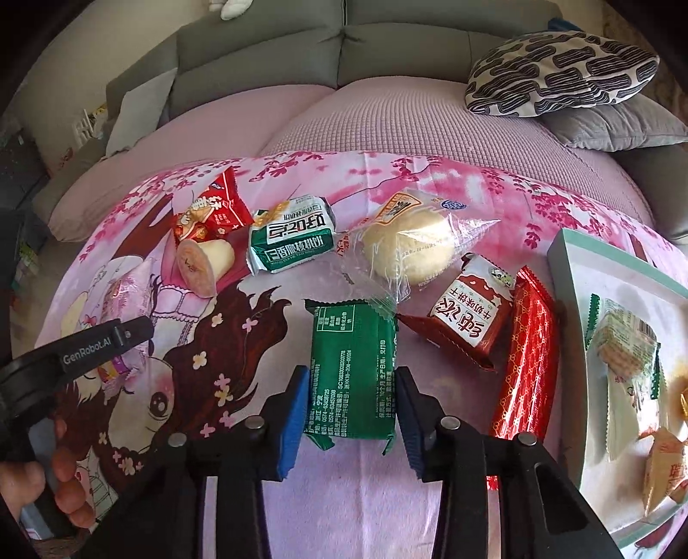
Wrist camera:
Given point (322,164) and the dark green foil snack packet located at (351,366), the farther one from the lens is point (322,164).
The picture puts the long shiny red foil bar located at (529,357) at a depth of 109 millimetres.
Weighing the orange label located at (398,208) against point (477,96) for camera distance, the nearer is the orange label located at (398,208).
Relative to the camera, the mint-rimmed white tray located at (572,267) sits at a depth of 130 millimetres.
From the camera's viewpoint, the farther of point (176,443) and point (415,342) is point (415,342).
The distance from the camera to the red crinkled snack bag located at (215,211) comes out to 182 millimetres.
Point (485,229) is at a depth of 144 millimetres.
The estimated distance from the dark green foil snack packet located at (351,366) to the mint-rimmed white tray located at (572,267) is 160 millimetres.
